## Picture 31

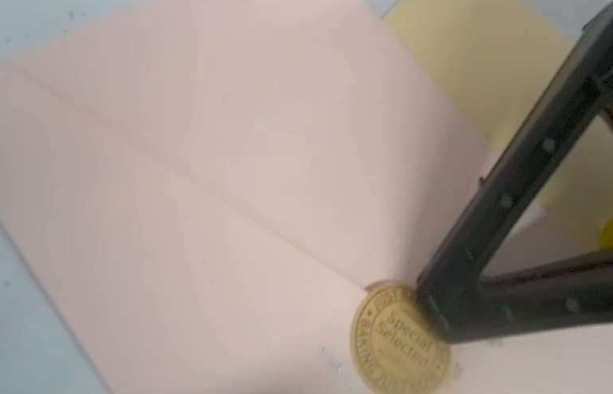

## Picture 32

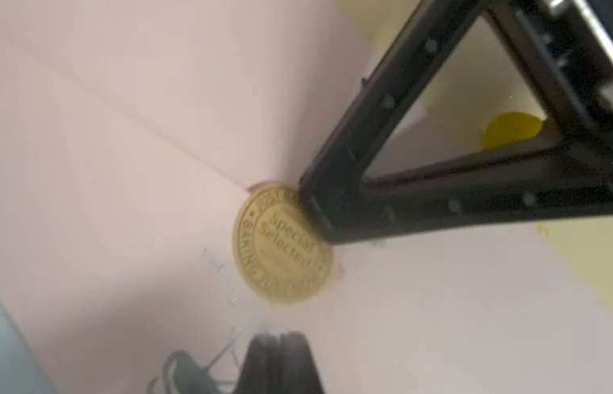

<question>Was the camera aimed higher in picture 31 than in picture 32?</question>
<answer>Yes.</answer>
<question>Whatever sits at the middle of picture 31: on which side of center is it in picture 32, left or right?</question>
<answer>Left.</answer>
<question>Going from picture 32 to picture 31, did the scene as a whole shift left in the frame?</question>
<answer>No.</answer>
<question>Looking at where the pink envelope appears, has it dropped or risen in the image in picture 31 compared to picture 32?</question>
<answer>Dropped.</answer>
